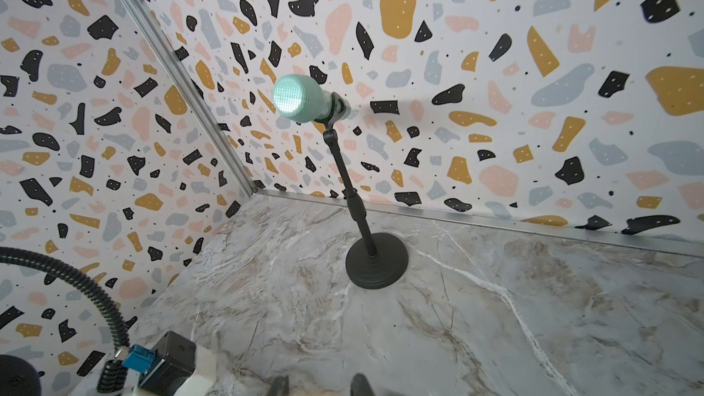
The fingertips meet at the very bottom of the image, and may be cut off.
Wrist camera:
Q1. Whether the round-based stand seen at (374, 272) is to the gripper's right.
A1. yep

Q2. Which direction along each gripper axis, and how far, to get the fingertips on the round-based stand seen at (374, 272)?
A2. right by 9.1 cm; down by 21.0 cm; forward by 36.0 cm

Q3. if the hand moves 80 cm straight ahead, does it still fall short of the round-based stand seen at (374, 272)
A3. nope

